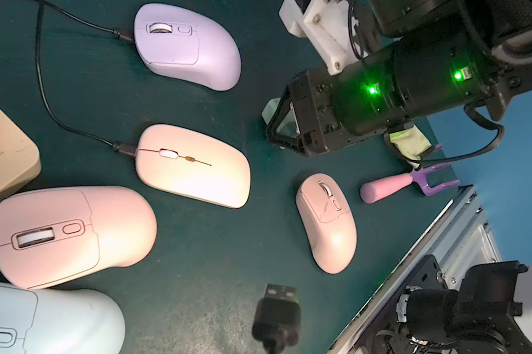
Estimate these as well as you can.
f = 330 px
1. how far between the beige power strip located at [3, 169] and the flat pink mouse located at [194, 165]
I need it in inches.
5.2in
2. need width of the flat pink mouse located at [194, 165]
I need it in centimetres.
5.6cm
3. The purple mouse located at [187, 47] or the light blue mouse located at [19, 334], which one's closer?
The light blue mouse
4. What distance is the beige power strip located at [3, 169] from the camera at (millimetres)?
209mm
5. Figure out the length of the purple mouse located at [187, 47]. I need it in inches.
3.9in
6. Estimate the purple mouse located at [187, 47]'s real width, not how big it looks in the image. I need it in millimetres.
60mm
